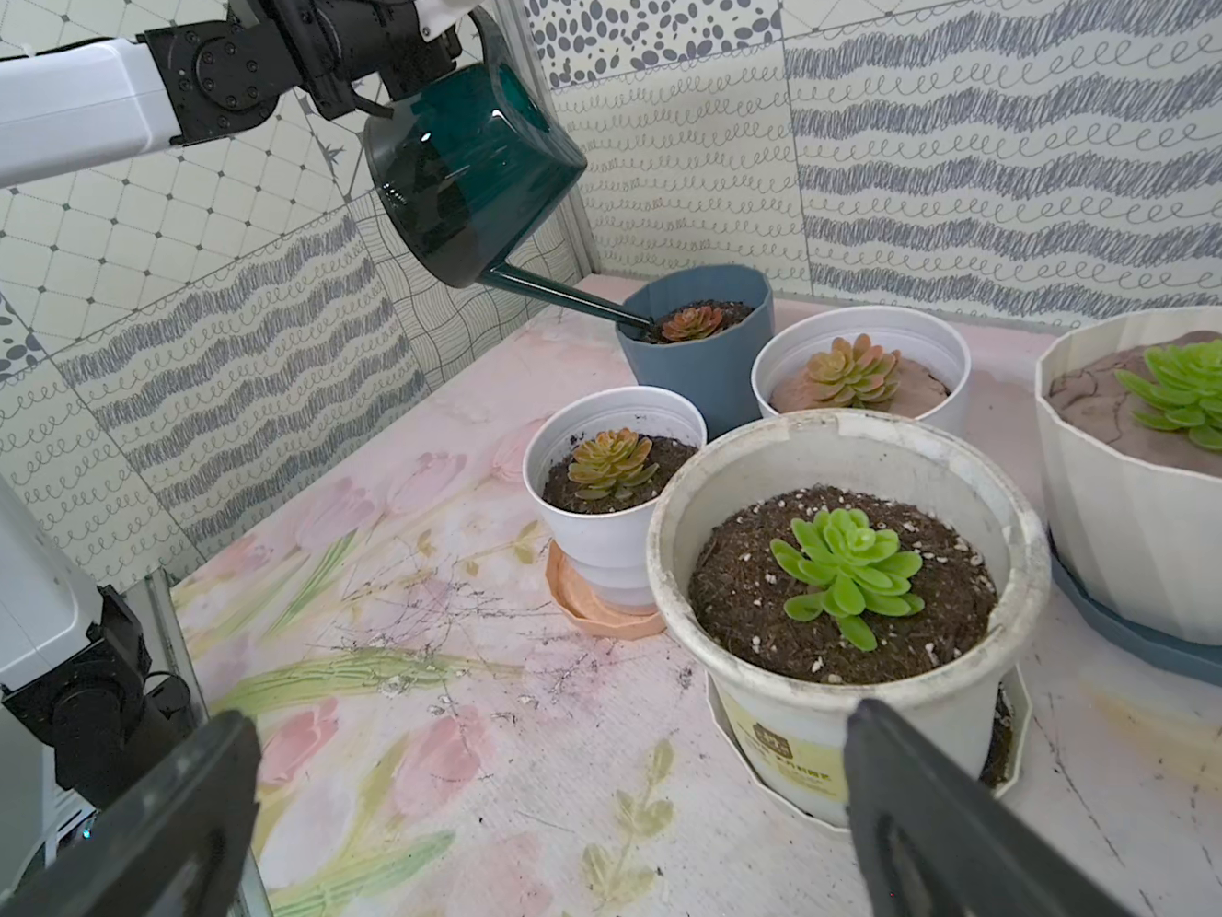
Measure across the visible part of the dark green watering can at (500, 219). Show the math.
Real size ≈ 16.7 cm
Endpoints: (427, 271), (586, 161)
Size in pixels = √((586 - 427)² + (271 - 161)²) = 193 px
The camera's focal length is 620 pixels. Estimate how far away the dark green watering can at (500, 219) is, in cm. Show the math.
Depth = focal length · real size / size in pixels = 620 · 16.7 / 193 = 53.6 cm
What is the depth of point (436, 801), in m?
0.402
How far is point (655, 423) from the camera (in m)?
0.475
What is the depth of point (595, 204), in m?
0.971
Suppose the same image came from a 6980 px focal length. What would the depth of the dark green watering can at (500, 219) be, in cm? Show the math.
Depth = focal length · real size / size in pixels = 6980 · 16.7 / 193 = 604.0 cm
